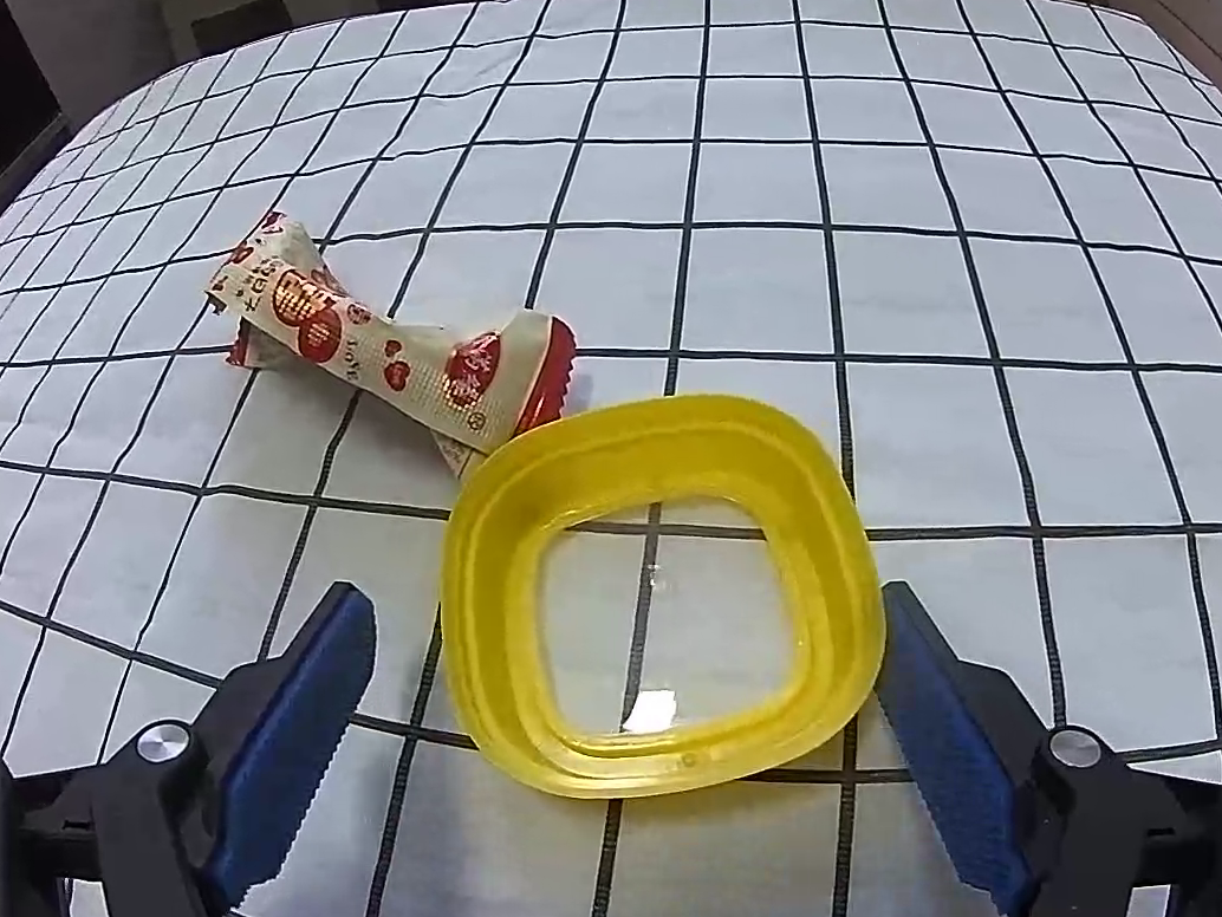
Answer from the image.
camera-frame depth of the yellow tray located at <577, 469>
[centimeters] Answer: Around 13.9 cm.
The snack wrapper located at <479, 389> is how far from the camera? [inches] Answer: Looks like 5.3 in.
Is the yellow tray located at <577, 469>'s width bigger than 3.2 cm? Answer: yes
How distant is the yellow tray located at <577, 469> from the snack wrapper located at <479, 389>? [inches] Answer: 1.0 in
